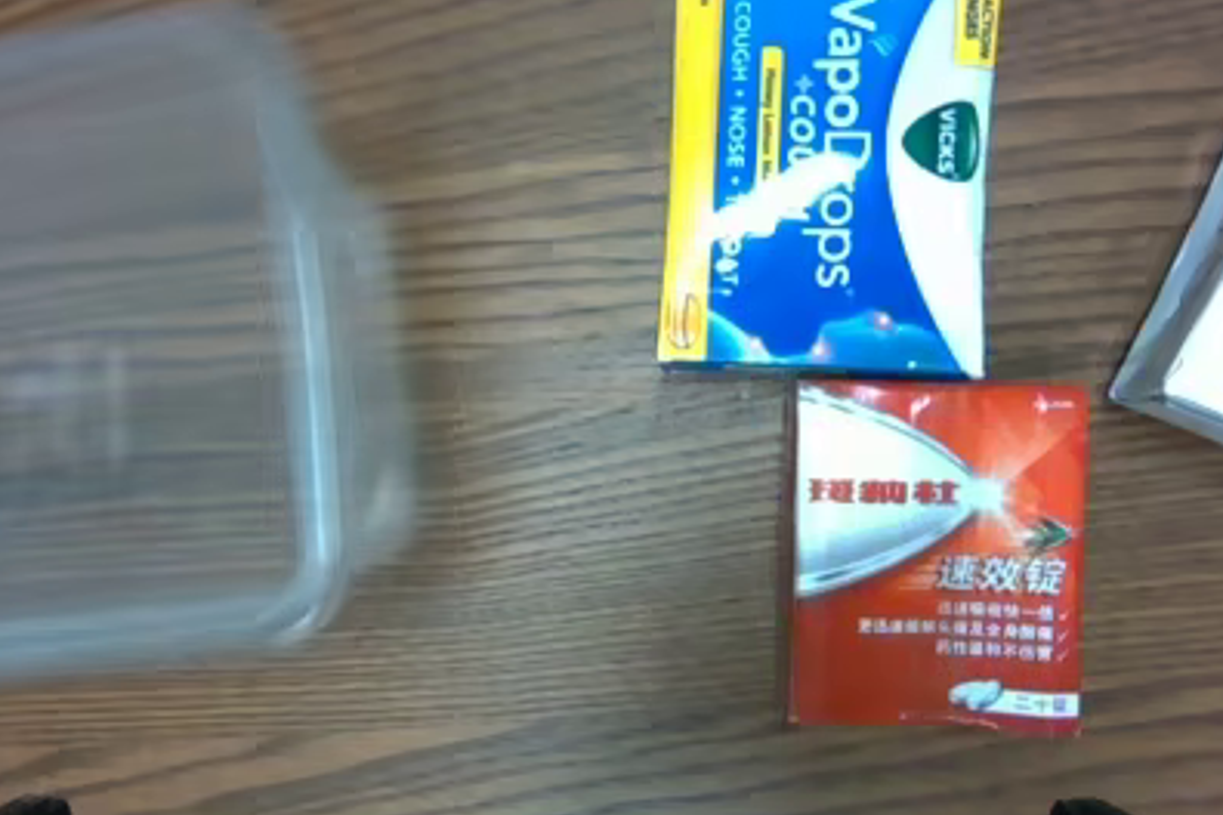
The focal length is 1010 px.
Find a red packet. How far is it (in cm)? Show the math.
Pixel: (940, 470)
Opposite edges: (932, 721), (941, 388)
Apparent size = √((941 - 932)² + (721 - 388)²) = 333 px
Physical size ≈ 8.3 cm
Depth = focal length × physical size / apparent size = 1010 × 8.3 / 333 = 25.2 cm
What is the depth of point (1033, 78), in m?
0.271
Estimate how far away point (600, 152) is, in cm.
29.0
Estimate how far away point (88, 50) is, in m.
0.315
